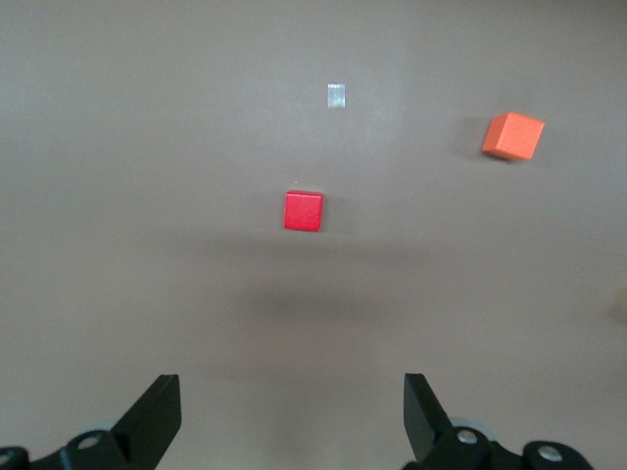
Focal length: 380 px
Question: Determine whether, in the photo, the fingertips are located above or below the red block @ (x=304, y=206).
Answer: below

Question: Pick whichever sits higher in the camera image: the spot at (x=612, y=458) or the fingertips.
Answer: the fingertips

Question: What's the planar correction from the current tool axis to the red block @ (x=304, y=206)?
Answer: left by 0.3 in, up by 3.0 in

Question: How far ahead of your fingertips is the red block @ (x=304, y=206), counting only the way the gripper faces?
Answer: ~14.0 in

